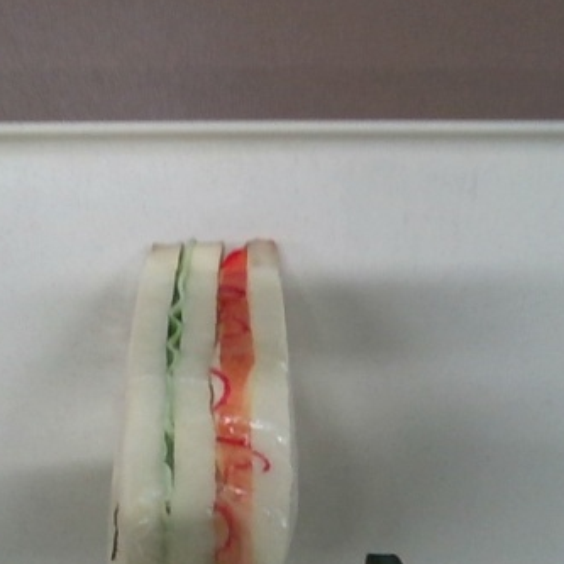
For the fingers to point straight at the upright sandwich at (204, 481), how much horizontal and vertical travel is needed? Answer: right by 0.7 cm / up by 1.5 cm
In gripper-forward terms, how far away is the upright sandwich at (204, 481) from the tips? Answer: about 1.6 cm
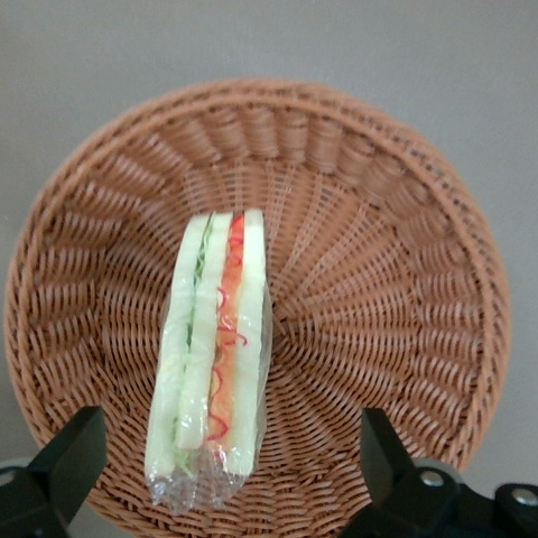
For the fingers to point straight at the sandwich at (212, 349), how much horizontal and vertical travel is needed? Answer: left by 1.4 cm / up by 1.1 cm
In gripper-forward terms, how far away is the sandwich at (212, 349) from the tips? Answer: about 4.3 cm
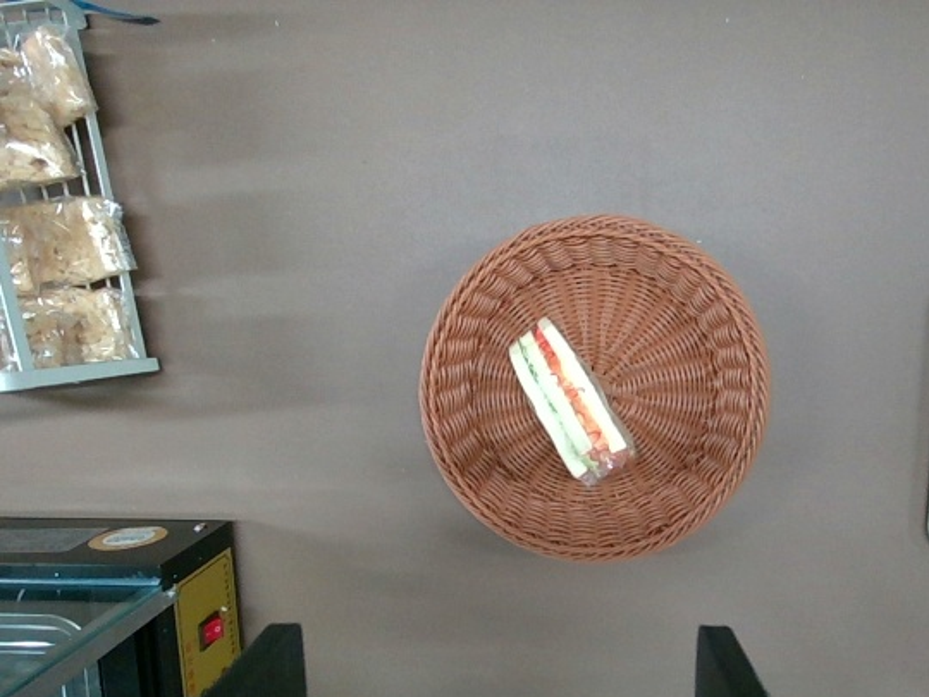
For the fingers to point straight at the sandwich at (570, 405), how much horizontal and vertical travel is needed? Answer: right by 2.6 cm / up by 0.6 cm
In gripper-forward terms, how far away is the sandwich at (570, 405) from the tips? Answer: about 35.8 cm
